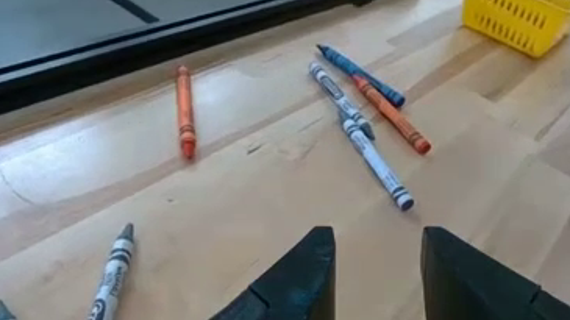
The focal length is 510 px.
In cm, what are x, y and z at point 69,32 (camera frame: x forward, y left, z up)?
(205.5, 82.9, 49.7)

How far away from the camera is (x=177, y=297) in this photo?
0.723 ft

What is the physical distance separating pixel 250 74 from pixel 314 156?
0.321 ft

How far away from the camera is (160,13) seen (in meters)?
2.34

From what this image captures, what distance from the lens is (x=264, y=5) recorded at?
17.03 inches

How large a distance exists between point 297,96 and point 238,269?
0.516 ft

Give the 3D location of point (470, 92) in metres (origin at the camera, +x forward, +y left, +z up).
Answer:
(0.401, -0.153, 0.055)

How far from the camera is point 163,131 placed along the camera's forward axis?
30.6cm

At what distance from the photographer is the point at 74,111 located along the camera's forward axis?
30.9 cm

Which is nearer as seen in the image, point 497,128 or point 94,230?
point 94,230

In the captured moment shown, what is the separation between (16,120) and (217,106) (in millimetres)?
112

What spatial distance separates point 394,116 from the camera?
1.127ft

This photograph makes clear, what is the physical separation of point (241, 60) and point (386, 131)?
0.405 feet

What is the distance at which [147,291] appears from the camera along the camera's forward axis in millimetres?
222

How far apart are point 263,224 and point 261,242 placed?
12mm

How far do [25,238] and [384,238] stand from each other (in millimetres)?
169

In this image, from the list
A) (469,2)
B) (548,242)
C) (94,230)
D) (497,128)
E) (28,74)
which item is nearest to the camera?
(94,230)

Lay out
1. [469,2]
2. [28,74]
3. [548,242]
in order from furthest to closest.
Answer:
[469,2] → [28,74] → [548,242]

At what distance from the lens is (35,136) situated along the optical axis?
287 mm

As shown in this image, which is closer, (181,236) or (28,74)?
(181,236)

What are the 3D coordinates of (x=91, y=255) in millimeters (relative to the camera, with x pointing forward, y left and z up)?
(232, 85, -42)

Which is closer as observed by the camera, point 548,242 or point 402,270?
point 402,270

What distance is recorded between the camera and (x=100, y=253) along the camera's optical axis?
0.764ft
